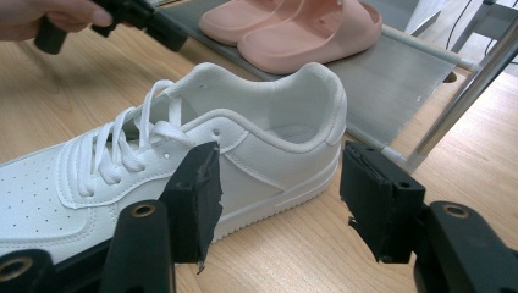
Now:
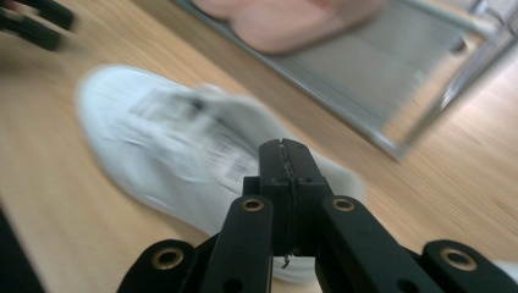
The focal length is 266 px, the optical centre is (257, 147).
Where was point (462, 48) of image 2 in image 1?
[454, 80]
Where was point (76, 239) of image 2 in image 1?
hidden
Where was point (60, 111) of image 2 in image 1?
[58, 118]
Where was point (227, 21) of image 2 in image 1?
[235, 45]
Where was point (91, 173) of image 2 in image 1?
hidden
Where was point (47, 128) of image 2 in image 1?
[41, 134]
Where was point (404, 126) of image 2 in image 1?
[411, 142]
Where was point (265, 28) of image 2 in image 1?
[272, 50]
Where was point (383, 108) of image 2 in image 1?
[388, 124]
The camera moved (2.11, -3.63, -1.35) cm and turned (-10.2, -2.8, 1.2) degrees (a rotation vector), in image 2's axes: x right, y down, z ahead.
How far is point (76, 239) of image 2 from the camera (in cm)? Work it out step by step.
In image 1: hidden, so can't triangulate
Depth: about 22.6 cm
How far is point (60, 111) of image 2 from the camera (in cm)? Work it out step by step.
In image 1: (58, 118)
Lens distortion: small
Corrected for the turn = (58, 118) rotated by (10.2, 2.8, -1.2) degrees = (70, 75)
Disparity in y = 75 - 111 = -36 px
Pixels from centre = 75 - 147 = -72 px
Depth = (focal length * move down - pixels from centre * move ahead) / disparity = (266 * (-3.63) - (-72) * (-1.35)) / (-36) = (-965.58 - 97.2) / (-36) = -1062.78 / (-36) = 29.5 cm
